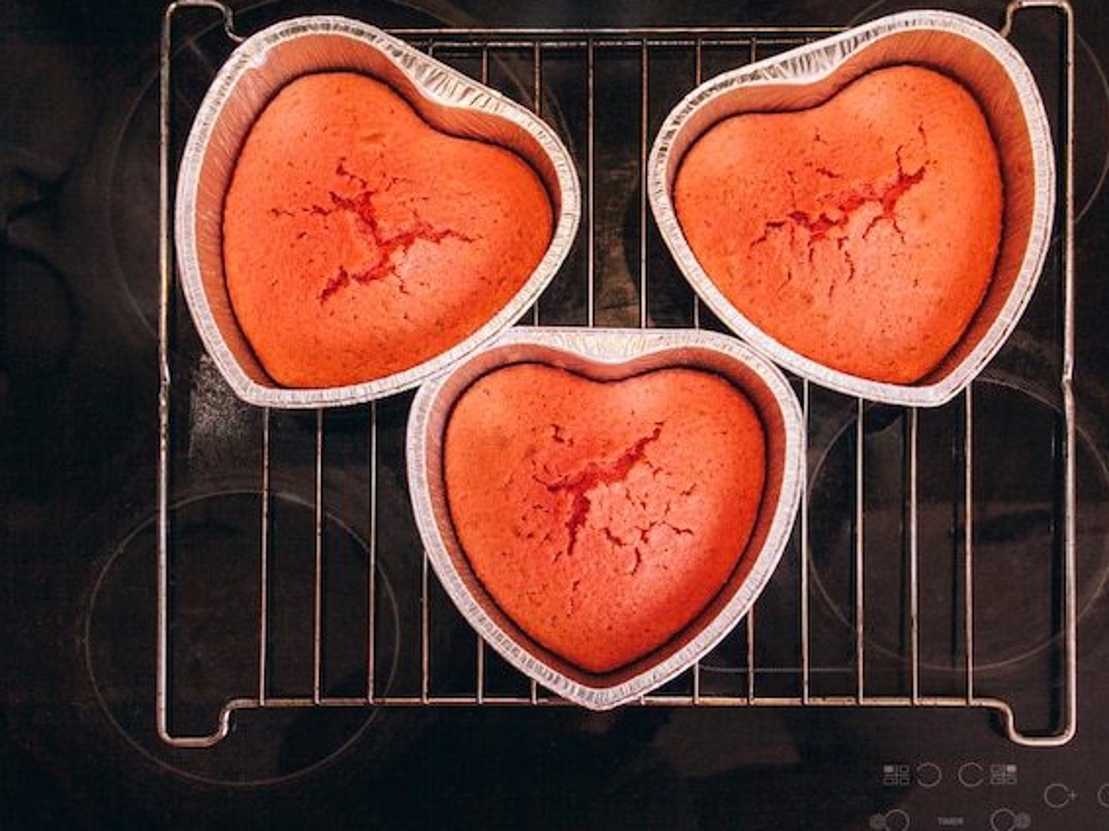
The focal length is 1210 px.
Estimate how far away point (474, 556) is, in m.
0.582
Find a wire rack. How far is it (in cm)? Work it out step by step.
Pixel: (374, 499)
Opposite edges: (163, 468), (1070, 452)
Apparent size = sqrt((1070 - 163)^2 + (468 - 452)^2) = 907 px
Physical size ≈ 48.6 cm
Depth = focal length * physical size / apparent size = 1210 * 48.6 / 907 = 64.8 cm
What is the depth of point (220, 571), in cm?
65.1
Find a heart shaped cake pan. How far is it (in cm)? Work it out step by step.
Pixel: (828, 81)
Opposite edges: (687, 96), (1047, 237)
Apparent size = sqrt((1047 - 687)^2 + (237 - 96)^2) = 387 px
Physical size ≈ 18.4 cm
Depth = focal length * physical size / apparent size = 1210 * 18.4 / 387 = 57.5 cm
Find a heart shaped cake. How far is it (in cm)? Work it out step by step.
Pixel: (863, 202)
Opposite edges: (656, 218), (1055, 182)
Apparent size = sqrt((1055 - 656)^2 + (218 - 182)^2) = 401 px
Physical size ≈ 19.0 cm
Depth = focal length * physical size / apparent size = 1210 * 19.0 / 401 = 57.3 cm
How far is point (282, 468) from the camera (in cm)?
65.0
